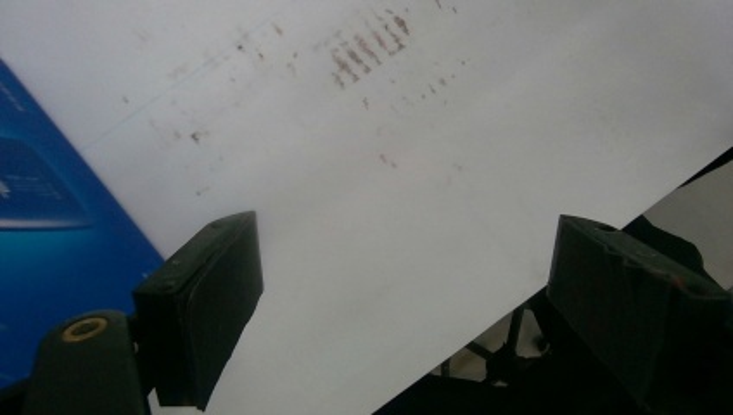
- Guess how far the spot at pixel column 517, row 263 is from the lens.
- 30.4cm
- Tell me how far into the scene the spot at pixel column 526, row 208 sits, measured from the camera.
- 30.4cm
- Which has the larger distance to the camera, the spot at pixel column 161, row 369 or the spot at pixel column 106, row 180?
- the spot at pixel column 106, row 180
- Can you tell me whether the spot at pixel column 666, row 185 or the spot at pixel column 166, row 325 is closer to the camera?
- the spot at pixel column 166, row 325
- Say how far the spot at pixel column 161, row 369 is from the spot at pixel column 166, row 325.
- 0.9cm
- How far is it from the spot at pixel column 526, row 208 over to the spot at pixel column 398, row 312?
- 13.3cm
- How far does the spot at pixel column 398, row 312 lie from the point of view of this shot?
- 29.9cm
